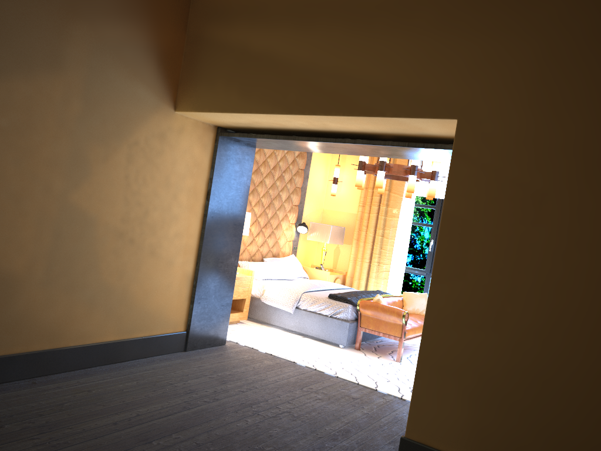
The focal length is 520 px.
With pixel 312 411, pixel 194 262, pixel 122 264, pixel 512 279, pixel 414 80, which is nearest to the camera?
pixel 512 279

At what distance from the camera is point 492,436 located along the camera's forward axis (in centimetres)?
299

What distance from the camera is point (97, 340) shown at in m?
4.23

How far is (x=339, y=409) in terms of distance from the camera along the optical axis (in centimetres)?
415

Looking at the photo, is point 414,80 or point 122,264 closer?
point 414,80

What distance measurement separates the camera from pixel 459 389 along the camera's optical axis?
10.2 feet

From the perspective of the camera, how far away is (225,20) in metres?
4.29

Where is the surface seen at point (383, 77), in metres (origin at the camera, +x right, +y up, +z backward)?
(0.56, 1.06, -3.49)

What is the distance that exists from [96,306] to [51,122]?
1464mm

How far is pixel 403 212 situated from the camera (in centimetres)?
827

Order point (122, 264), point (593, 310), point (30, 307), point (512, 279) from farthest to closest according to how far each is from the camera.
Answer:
point (122, 264), point (30, 307), point (512, 279), point (593, 310)

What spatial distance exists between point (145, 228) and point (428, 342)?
101 inches

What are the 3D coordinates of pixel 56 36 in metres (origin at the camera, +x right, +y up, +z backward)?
(-1.68, 1.37, -3.57)

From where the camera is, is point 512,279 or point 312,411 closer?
point 512,279

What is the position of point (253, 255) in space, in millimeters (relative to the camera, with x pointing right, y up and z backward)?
(-693, -274, -7636)

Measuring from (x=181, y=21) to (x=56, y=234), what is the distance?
6.83 feet

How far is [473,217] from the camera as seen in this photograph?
123 inches

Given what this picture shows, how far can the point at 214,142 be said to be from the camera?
5.00 meters

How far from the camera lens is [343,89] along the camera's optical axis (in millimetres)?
3650

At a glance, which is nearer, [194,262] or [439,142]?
[439,142]

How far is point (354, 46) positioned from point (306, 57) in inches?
15.5

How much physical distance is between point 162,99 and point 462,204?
2.67 metres

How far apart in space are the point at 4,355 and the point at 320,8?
3313mm
